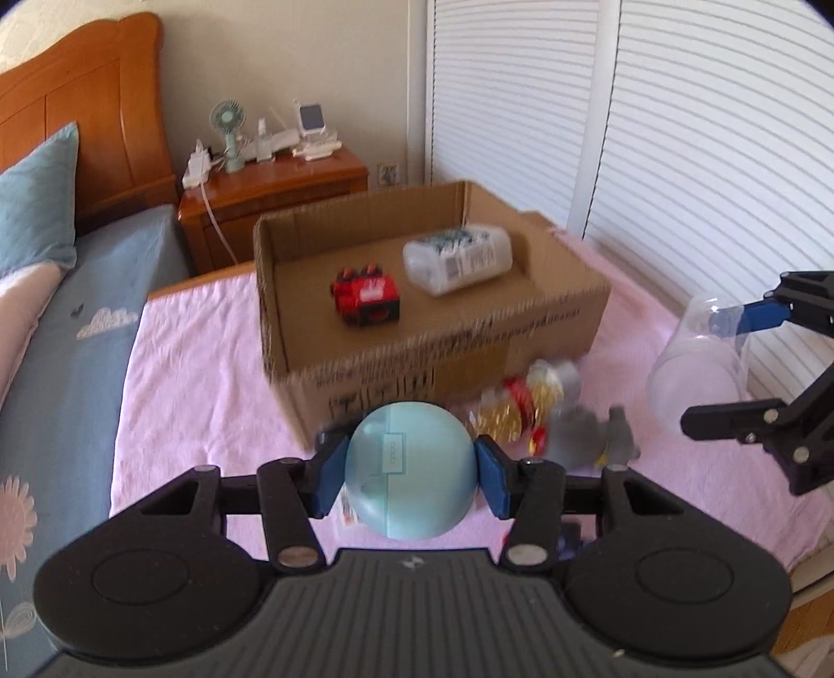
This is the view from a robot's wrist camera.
- Does `assert z(the white bottle near [444, 262]) >= z(the wooden nightstand near [241, 196])` pass, with z the distance along the camera's optical axis?
= no
- Filling the blank in 'the wooden nightstand near [241, 196] is to the ___ of the white bottle near [444, 262]', which word makes it true, right or left?
= left
- If the image were rotated 180 degrees in its own plane, which side of the wooden nightstand near [241, 196] would the white bottle near [444, 262] be on, right or left?
= left
- Pushing it away from the image centre, which direction does the pink cloth near [198, 399] go: left or right?
= left
